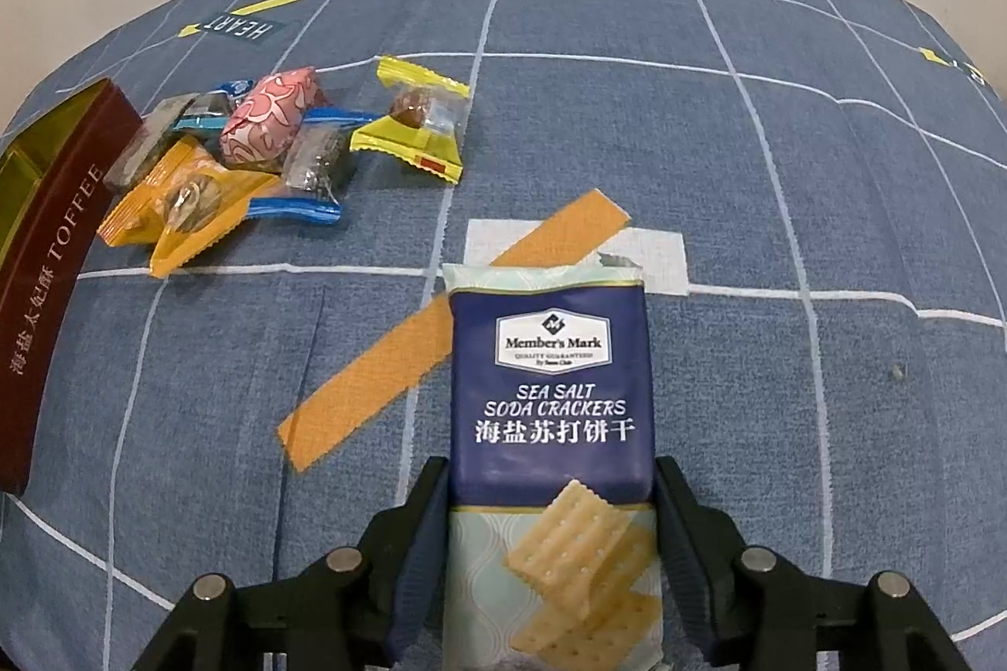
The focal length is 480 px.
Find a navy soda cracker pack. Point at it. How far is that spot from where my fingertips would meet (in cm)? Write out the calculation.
Where the fingertips would meet: at (550, 473), depth ≈ 12.9 cm
Navy soda cracker pack: at (554, 607), depth ≈ 9.6 cm
Forward = object depth − fingertip depth = 9.6 − 12.9 = -3.3 cm
Right of the fingertips ≈ 0.1 cm
Down from the fingertips ≈ 2.4 cm
Total distance = √(forward² + right² + down²) = √((-3.3)² + 0.1² + 2.4²) = 4.1 cm
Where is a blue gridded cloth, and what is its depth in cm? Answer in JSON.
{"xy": [864, 210], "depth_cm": 16.1}
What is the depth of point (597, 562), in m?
0.10
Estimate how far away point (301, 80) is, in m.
0.16
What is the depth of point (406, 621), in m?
0.07
